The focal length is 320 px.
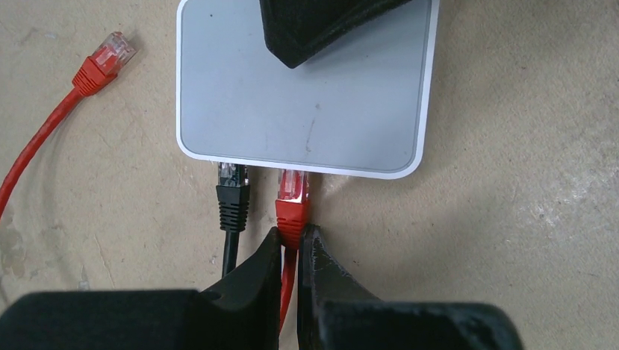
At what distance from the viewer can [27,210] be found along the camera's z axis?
0.219 meters

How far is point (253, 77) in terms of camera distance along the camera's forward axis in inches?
4.85

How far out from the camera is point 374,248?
144 mm

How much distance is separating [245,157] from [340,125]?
0.137 ft

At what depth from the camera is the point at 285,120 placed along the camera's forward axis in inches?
4.87

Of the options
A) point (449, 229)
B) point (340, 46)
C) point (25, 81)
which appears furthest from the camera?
point (25, 81)

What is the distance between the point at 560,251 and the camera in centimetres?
12.1

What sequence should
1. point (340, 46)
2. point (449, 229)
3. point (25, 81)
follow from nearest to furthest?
point (340, 46) → point (449, 229) → point (25, 81)

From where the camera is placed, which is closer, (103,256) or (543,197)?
(543,197)

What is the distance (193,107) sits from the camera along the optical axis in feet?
0.429

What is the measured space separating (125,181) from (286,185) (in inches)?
4.29

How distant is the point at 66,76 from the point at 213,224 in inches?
4.97

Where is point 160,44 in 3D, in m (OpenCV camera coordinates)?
(-0.077, -0.067, 0.165)

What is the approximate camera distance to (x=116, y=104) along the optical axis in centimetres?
18.0

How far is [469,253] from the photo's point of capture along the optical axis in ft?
0.432

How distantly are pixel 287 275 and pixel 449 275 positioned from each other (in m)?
0.075

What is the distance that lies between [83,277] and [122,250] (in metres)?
0.044

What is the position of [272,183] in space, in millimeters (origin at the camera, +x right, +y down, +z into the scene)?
(-18, 4, 156)

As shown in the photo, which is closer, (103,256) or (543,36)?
(543,36)

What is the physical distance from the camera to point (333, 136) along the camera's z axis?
12.0cm

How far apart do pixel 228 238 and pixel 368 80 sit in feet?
0.304

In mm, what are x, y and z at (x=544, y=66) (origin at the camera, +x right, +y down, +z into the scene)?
(85, -39, 114)

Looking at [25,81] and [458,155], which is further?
[25,81]
